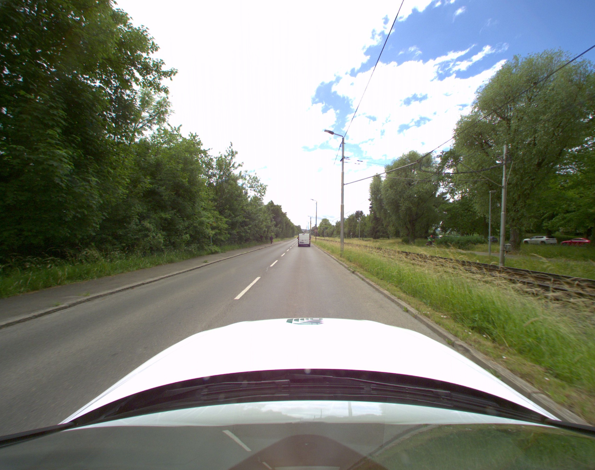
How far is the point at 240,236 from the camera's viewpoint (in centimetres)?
2711

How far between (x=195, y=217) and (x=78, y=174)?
835 centimetres

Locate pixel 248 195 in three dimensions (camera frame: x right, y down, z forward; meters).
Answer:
(-6.96, -4.95, 29.36)

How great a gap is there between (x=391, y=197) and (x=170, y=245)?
36194mm

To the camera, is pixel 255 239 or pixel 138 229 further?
pixel 255 239

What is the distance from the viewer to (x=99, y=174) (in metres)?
7.98

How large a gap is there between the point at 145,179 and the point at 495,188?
29419mm

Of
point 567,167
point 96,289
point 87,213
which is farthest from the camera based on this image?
point 567,167

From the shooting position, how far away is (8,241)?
7.65 m

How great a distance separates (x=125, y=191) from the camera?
948 centimetres

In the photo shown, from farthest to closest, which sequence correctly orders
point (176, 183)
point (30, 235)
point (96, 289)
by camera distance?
point (176, 183), point (30, 235), point (96, 289)

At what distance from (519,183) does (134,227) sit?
2992 centimetres

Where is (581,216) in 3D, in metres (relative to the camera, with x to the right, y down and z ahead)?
(27.60, -1.62, 21.99)

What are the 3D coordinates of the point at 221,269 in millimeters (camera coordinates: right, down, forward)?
(-3662, 1636, 10142)

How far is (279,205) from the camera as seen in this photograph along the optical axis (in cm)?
7741

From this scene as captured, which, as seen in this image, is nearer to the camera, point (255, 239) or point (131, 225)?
point (131, 225)

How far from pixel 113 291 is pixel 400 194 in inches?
1619

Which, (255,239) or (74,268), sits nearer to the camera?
(74,268)

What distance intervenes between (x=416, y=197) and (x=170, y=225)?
126ft

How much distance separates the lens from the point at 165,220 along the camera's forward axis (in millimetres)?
13891

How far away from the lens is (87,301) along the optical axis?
543cm

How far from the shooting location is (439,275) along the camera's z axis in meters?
4.24

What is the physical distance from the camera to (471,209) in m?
34.5
